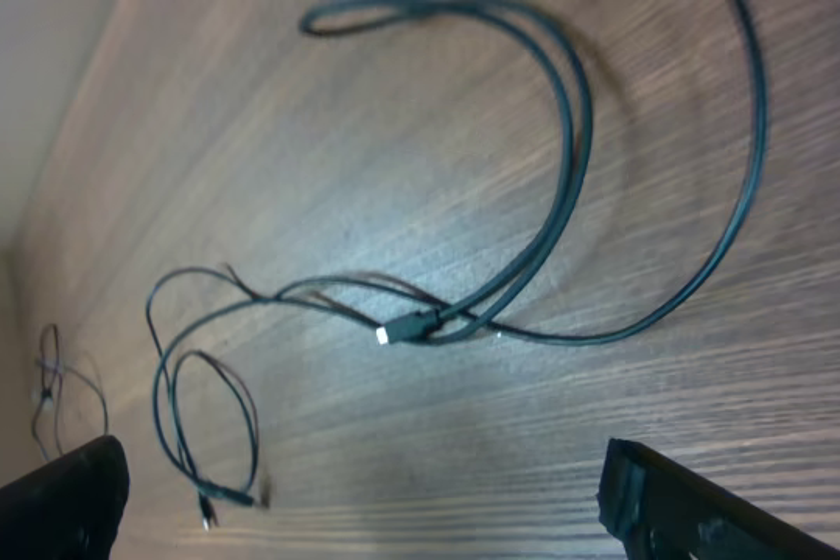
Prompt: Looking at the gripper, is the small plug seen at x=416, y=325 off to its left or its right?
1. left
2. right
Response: 2.

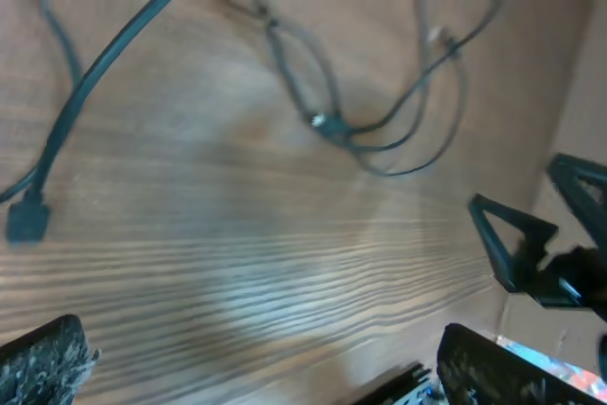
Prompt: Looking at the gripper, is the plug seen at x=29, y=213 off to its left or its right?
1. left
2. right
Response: 1.

